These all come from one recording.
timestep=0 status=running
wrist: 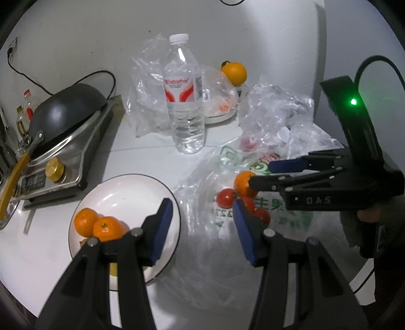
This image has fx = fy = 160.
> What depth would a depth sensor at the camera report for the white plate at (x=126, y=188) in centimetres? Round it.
23 cm
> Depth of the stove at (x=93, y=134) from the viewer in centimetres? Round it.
26 cm
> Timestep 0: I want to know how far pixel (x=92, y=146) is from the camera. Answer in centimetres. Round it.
29 cm
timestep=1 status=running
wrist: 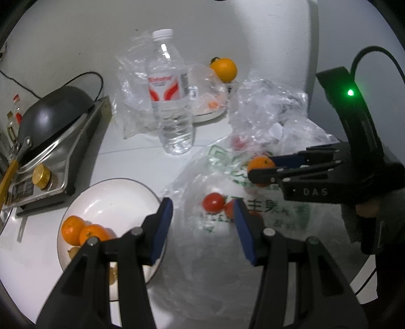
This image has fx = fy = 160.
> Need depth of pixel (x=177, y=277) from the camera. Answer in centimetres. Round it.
14 cm
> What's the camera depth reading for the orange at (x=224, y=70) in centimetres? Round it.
43 cm
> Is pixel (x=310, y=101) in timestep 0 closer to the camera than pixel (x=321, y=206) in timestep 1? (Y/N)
N
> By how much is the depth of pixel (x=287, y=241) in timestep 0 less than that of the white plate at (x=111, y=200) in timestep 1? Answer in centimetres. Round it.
14 cm
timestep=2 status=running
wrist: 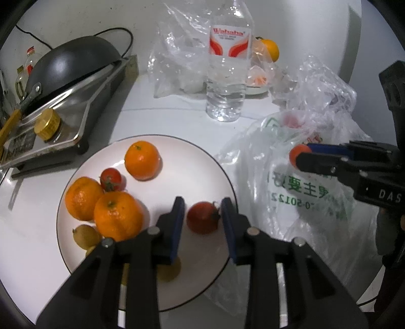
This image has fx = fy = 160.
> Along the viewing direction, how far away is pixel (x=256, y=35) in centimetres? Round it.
39 cm
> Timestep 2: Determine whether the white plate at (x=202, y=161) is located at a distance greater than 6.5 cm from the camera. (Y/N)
Y
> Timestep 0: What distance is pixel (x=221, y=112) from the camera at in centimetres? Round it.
36 cm
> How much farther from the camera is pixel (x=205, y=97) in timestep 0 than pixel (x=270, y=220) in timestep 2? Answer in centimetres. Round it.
21 cm
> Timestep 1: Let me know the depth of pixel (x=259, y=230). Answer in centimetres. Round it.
8 cm
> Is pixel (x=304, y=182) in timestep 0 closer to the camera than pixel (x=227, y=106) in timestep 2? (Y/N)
Y
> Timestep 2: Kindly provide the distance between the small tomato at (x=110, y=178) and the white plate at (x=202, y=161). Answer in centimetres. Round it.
9 cm
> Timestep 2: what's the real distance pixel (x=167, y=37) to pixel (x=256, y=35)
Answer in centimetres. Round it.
39 cm
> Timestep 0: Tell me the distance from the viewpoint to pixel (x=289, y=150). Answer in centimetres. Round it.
25 cm
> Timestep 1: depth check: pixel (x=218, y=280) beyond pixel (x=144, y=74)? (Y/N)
N
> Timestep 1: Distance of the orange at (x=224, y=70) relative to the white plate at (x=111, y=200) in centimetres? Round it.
47 cm
